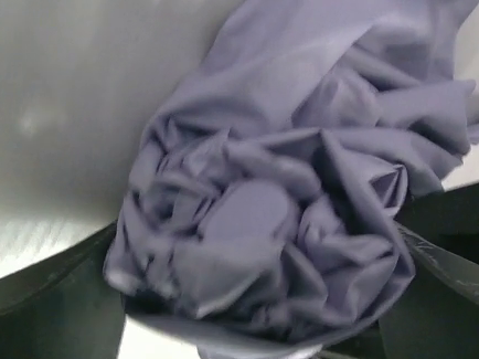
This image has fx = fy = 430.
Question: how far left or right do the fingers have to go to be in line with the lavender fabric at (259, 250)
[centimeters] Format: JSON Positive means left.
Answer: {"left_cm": -0.3}

